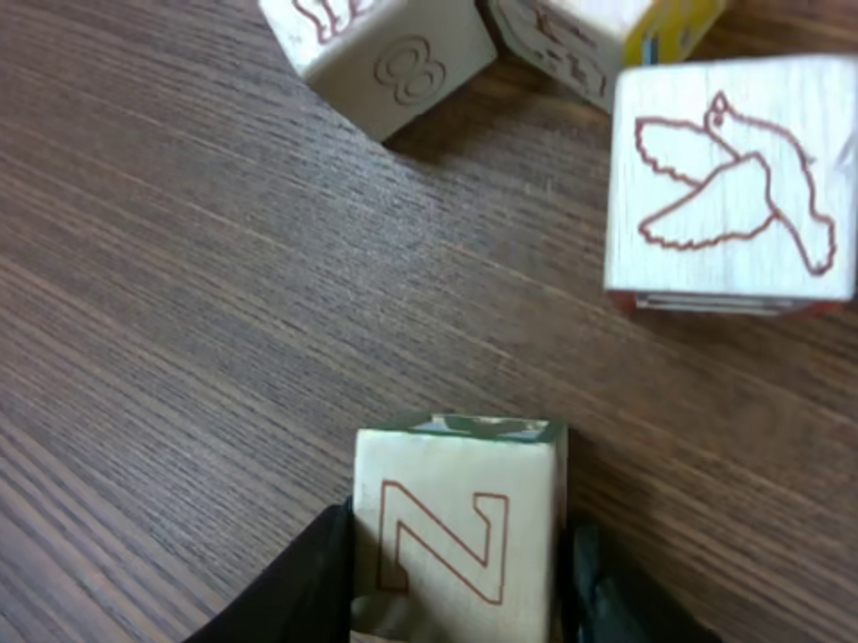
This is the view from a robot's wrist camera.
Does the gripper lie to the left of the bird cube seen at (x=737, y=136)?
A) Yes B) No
A)
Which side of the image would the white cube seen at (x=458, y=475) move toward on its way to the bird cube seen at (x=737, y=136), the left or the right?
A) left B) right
B)
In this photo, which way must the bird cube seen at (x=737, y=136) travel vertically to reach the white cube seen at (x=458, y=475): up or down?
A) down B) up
A)
